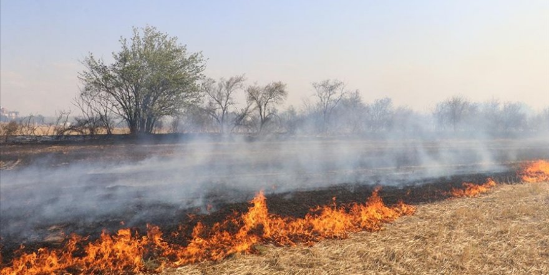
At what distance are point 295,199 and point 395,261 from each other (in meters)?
4.19

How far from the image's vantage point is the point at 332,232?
6504 millimetres

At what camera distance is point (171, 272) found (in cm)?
483

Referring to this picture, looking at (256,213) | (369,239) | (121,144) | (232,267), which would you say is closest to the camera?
(232,267)

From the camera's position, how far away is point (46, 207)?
8.21 metres

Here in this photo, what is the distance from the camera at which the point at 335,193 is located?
9992mm

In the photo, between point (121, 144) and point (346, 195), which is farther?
point (121, 144)

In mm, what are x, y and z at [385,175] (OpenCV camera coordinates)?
(4680, 1595, 13266)

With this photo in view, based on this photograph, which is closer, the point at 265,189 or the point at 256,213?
the point at 256,213

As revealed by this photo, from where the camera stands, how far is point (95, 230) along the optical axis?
6742 millimetres

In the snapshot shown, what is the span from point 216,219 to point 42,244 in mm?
3386

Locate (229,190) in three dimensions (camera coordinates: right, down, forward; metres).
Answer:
(-1.45, 1.71, 10.18)

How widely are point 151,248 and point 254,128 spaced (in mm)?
31809

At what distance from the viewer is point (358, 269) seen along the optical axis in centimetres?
492

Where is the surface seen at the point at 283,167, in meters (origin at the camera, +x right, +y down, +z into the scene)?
(0.42, 1.36, 14.44)

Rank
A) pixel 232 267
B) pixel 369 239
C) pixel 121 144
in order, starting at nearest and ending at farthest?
pixel 232 267 < pixel 369 239 < pixel 121 144

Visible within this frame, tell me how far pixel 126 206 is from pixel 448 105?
152 feet

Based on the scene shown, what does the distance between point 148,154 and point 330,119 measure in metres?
29.7

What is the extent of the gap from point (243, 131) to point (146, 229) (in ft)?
98.4

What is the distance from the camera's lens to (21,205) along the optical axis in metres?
8.35

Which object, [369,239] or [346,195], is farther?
[346,195]

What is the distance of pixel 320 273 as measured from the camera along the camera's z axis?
4773 millimetres

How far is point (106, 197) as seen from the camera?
29.6 ft
